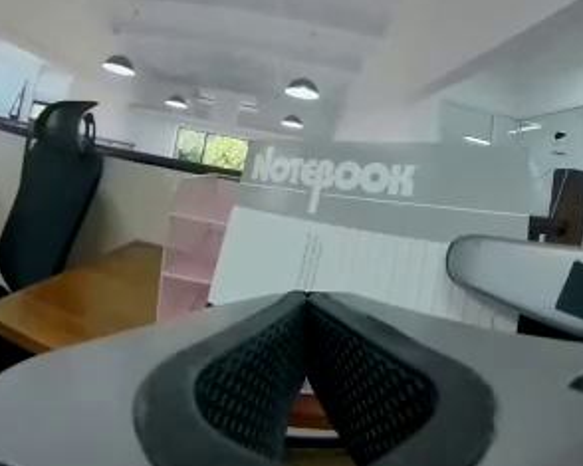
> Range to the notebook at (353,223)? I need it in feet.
0.6
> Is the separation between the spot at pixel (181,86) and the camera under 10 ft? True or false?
False
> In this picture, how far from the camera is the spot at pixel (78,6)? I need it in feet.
11.3
